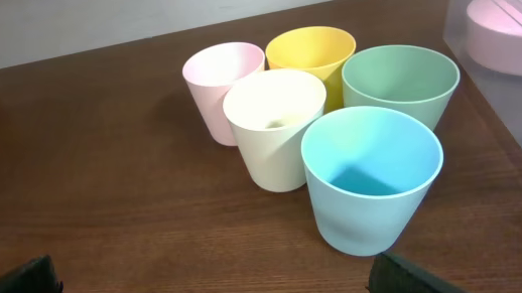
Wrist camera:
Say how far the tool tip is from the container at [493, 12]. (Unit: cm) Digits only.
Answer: 35.3
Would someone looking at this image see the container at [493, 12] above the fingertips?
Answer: Yes
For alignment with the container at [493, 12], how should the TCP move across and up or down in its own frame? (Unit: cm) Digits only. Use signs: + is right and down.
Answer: 24.6, -6.0
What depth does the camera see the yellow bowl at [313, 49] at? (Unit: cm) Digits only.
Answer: 32.1
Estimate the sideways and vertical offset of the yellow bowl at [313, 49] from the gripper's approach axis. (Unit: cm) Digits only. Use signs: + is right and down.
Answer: 9.4, -2.4
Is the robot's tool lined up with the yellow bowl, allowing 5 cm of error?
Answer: No
